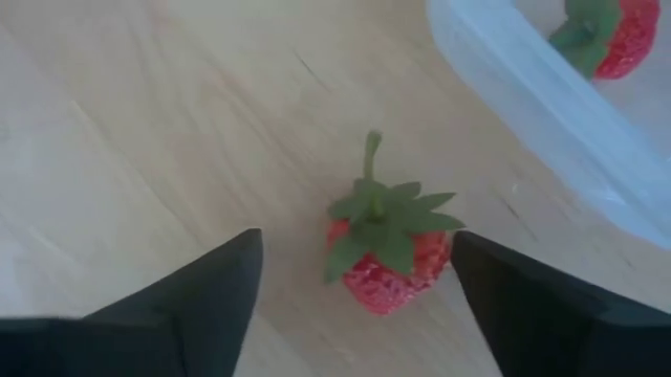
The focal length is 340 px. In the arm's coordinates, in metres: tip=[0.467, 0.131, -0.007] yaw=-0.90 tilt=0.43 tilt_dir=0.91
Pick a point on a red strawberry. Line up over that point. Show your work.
Red strawberry: at (393, 257)
Spot straight below the gripper: (367, 246)
Gap right in the picture ≈ 0.008 m
Gap up in the picture ≈ -0.003 m
Picture right, in the arm's axes = (cos(yaw), sin(yaw)) = (cos(-0.90), sin(-0.90)) = (0.622, -0.783)
Picture up, in the arm's axes = (-sin(yaw), cos(yaw)) = (0.783, 0.622)
Move = gap right * picture right + gap up * picture up = 0.008 * (0.622, -0.783) + (-0.003) * (0.783, 0.622) = (0.003, -0.008) m
Target = tip + move = (0.467, 0.131) + (0.003, -0.008) = (0.470, 0.123) m
Length of the move = sqrt(0.003^2 + (-0.008)^2) = 0.009 m
Lined up to begin with (within 0.02 m)? 0.009 < 0.02, so yes
